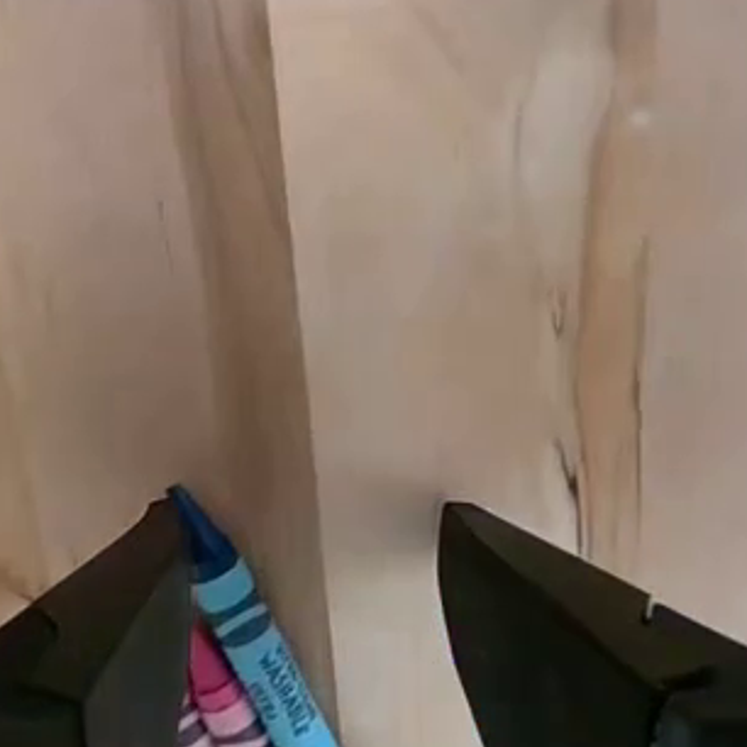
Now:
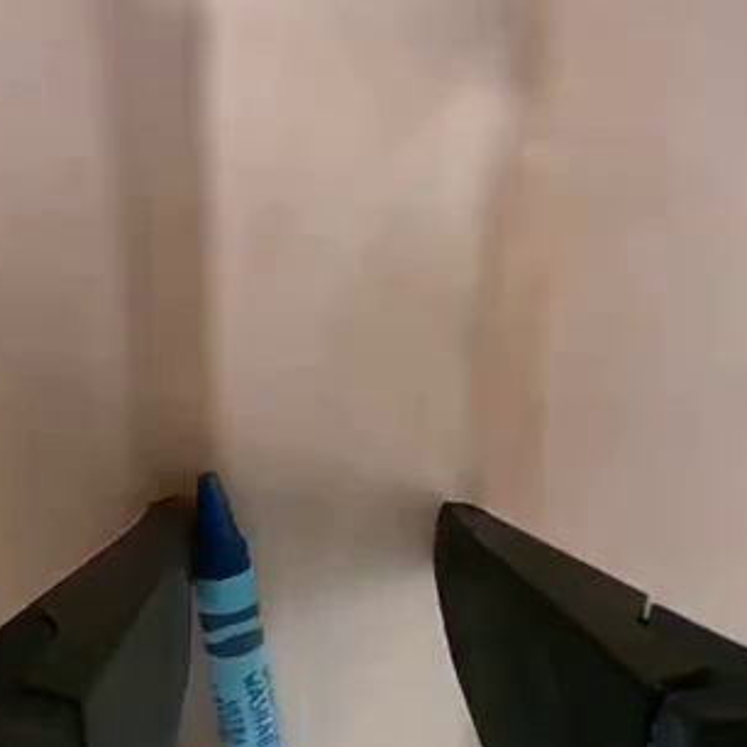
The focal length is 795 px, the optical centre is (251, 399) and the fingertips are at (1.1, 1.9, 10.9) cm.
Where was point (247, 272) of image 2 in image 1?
[325, 272]
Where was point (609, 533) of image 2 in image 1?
[728, 519]
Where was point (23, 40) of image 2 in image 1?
[90, 49]
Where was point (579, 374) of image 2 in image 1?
[691, 359]
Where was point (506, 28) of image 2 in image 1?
out of view
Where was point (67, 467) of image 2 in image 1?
[164, 463]
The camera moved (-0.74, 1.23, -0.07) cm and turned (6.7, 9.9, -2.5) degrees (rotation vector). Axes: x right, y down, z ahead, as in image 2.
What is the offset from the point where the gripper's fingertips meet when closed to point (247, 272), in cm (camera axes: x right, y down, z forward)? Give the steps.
Match in image 1: (325, 272)
Lens distortion: small
Corrected for the turn = (325, 272) rotated by (-6.7, -9.9, 2.5) degrees = (190, 367)
Parallax in y = 367 - 272 = 95 px
Pixels from centre = 367 - 399 = -32 px
Depth = (focal length * move down - pixels from centre * move ahead) / parallax = (795 * 1.23 - (-32) * (-0.07)) / 95 = (977.85 - 2.24) / 95 = 975.61 / 95 = 10.3 cm
Right of the camera = (x - centre x) * depth / focal length = (247 - 251) * 10.3 / 795 = -0.1 cm
Down from the camera = (y - centre y) * depth / focal length = (272 - 399) * 10.3 / 795 = -1.6 cm
From the fingertips = (right, down, depth) - fingertips = (-0.1, -1.6, 10.3) - (1.1, 1.9, 10.9) = (-1.2, -3.5, -0.6) cm
Between the fingers? no
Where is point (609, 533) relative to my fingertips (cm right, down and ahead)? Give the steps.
Match in image 1: (728, 519)
Lens distortion: small
Corrected for the turn = (728, 519) rotated by (-6.7, -9.9, 2.5) degrees = (559, 619)
Parallax in y = 619 - 533 = 86 px
Pixels from centre = 619 - 399 = 220 px
Depth = (focal length * move down - pixels from centre * move ahead) / parallax = (795 * 1.23 - 220 * (-0.07)) / 86 = (977.85 - (-15.4)) / 86 = 993.25 / 86 = 11.5 cm
Right of the camera = (x - centre x) * depth / focal length = (609 - 251) * 11.5 / 795 = 5.2 cm
Down from the camera = (y - centre y) * depth / focal length = (533 - 399) * 11.5 / 795 = 1.9 cm
From the fingertips = (right, down, depth) - fingertips = (5.2, 1.9, 11.5) - (1.1, 1.9, 10.9) = (4.1, 0.0, 0.6) cm
Between the fingers? maybe
